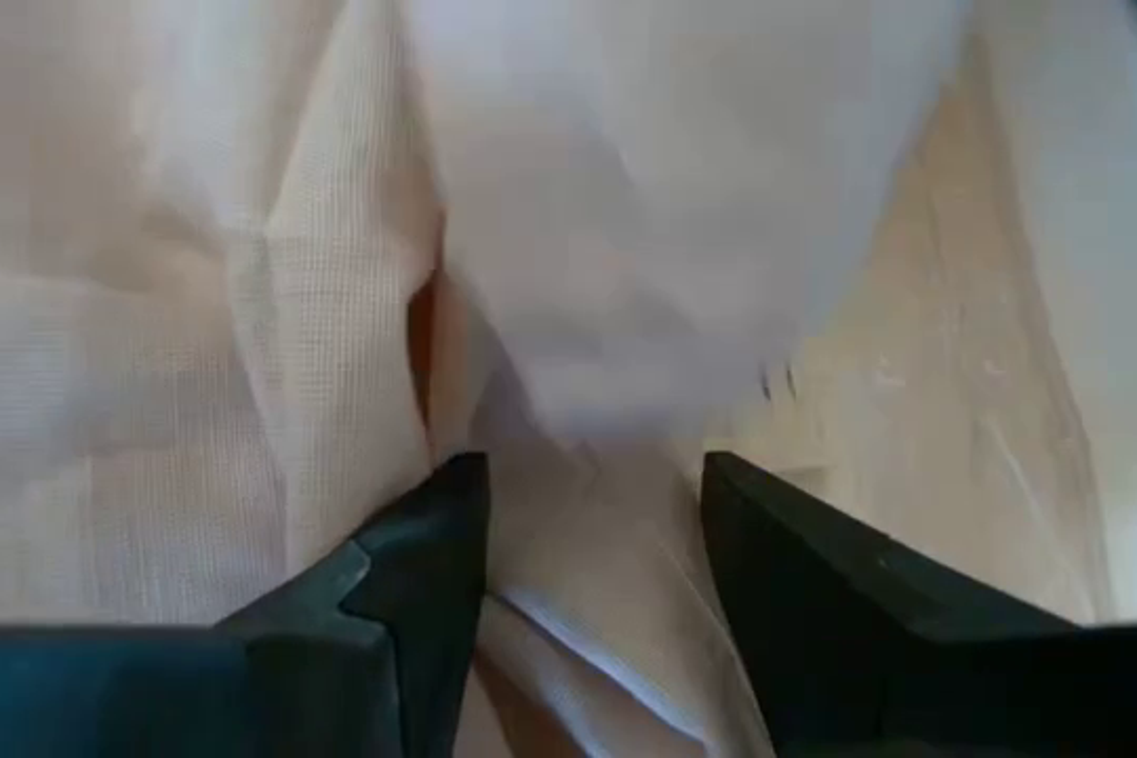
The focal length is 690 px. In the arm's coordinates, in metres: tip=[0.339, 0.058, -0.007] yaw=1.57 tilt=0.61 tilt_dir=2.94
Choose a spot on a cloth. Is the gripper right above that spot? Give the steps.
Cloth: pixel (586, 455)
Spot straight below the gripper: (591, 500)
Offset right in the image ≈ 0.000 m
Offset up in the image ≈ 0.008 m
Image right, in the arm's axes = (cos(yaw), sin(yaw)) = (cos(1.57), sin(1.57)) = (0.001, 1.000)
Image up, in the arm's axes = (-sin(yaw), cos(yaw)) = (-1.000, 0.001)
Move = offset right * image right + offset up * image up = 0.000 * (0.001, 1.000) + 0.008 * (-1.000, 0.001) = (-0.008, 0.000) m
New position = tip + move = (0.339, 0.058) + (-0.008, 0.000) = (0.331, 0.058) m
Distance to move = sqrt((-0.008)^2 + 0.000^2) = 0.008 m
Lined up (within 0.02 m)? 0.008 < 0.02, so yes
